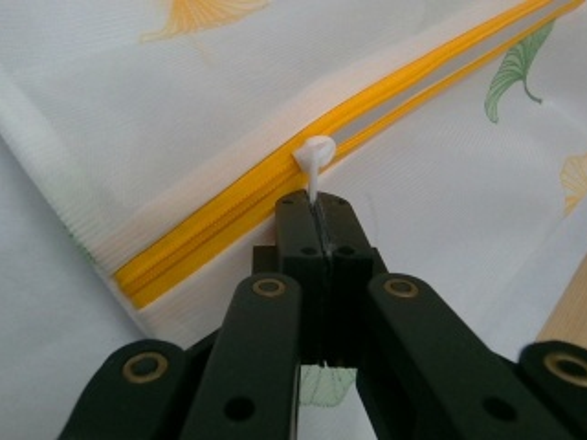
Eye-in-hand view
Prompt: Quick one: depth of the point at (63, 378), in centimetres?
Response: 10.3 cm.

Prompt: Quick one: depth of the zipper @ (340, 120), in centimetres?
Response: 15.1 cm.

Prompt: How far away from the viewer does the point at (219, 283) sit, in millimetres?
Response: 110 mm.

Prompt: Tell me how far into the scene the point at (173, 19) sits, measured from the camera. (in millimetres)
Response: 115 mm.

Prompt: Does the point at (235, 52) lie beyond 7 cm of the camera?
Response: Yes.

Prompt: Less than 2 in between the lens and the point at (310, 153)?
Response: No.

